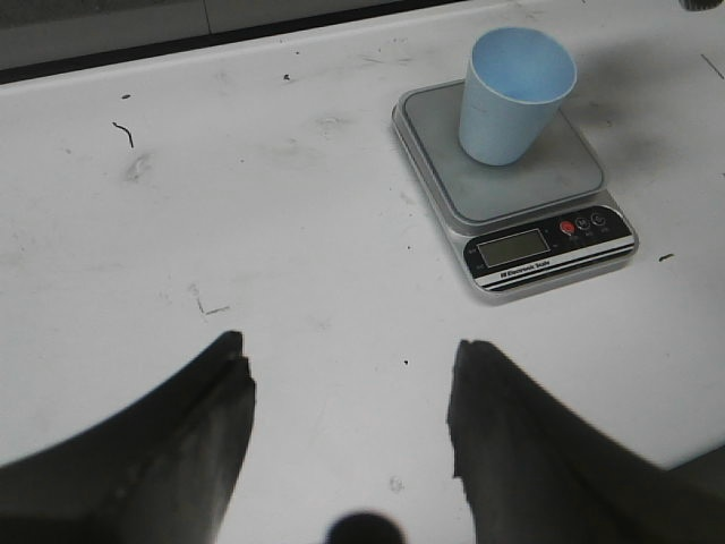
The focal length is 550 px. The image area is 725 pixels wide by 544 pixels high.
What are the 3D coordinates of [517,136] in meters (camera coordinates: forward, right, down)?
(0.409, 0.113, -0.081)

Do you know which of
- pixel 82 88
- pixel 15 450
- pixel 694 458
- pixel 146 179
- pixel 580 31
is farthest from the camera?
pixel 580 31

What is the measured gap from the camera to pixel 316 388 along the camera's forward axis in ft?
1.262

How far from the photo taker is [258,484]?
0.351 meters

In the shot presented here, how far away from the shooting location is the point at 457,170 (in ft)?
1.455

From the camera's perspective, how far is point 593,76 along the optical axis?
1.862 ft

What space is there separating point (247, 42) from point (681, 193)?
1.414 feet

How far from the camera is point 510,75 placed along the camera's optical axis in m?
0.424

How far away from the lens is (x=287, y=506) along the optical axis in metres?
0.346

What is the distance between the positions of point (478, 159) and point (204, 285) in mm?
235

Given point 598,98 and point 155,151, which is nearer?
point 155,151

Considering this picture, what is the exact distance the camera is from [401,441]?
370 mm

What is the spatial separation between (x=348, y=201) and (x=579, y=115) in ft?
0.813

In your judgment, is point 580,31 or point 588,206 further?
point 580,31

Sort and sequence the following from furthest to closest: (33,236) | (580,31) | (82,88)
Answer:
(580,31), (82,88), (33,236)

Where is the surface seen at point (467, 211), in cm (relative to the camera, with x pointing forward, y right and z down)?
(42.6, 8.0, -2.7)

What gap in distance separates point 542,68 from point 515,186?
8.9 centimetres

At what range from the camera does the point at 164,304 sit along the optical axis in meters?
0.409

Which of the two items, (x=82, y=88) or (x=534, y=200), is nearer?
(x=534, y=200)

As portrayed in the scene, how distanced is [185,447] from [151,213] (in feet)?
1.302

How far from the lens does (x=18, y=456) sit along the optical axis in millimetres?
350

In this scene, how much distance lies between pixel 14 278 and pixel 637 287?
474 millimetres

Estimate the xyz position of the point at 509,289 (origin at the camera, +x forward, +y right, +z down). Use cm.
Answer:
(41.3, 10.8, 3.2)
